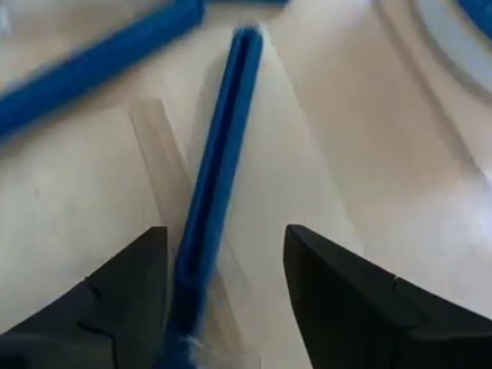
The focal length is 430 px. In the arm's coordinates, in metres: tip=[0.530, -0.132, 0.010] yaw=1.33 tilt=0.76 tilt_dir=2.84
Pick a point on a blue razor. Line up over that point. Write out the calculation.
Blue razor: at (216, 193)
Spot straight below the gripper: (227, 259)
Error right in the picture: about -0.003 m
Error up in the picture: about 0.018 m
Picture right, in the arm's axes = (cos(yaw), sin(yaw)) = (cos(1.33), sin(1.33)) = (0.238, 0.971)
Picture up, in the arm's axes = (-sin(yaw), cos(yaw)) = (-0.971, 0.238)
Move = error right * picture right + error up * picture up = -0.003 * (0.238, 0.971) + 0.018 * (-0.971, 0.238) = (-0.018, 0.001) m
New position = tip + move = (0.530, -0.132) + (-0.018, 0.001) = (0.512, -0.131) m
Length of the move = sqrt((-0.018)^2 + 0.001^2) = 0.018 m
Lined up before the move (within 0.02 m)? 0.018 < 0.02, so yes
